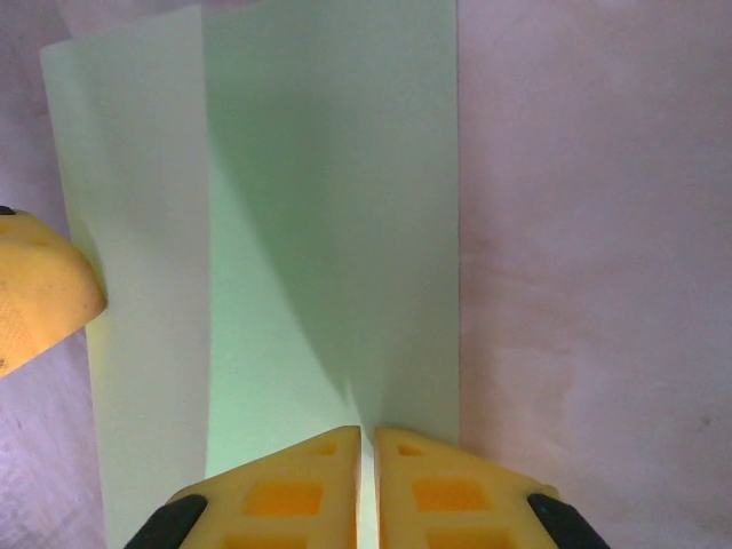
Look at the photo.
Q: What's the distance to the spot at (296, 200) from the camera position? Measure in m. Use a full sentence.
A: The spot at (296, 200) sits 0.086 metres from the camera.
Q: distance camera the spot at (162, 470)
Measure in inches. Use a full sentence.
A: The spot at (162, 470) lies at roughly 5.9 inches from the camera.
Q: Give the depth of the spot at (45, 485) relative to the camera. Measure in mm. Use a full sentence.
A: The spot at (45, 485) appears at a camera distance of 239 millimetres.
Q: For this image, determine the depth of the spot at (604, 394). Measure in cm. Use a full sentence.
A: In this image, the depth of the spot at (604, 394) is roughly 6.7 centimetres.
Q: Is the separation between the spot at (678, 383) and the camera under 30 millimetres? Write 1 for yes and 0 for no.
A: 0
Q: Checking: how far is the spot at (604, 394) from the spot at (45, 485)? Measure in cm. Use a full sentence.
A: The spot at (604, 394) and the spot at (45, 485) sit about 28.5 centimetres from each other.
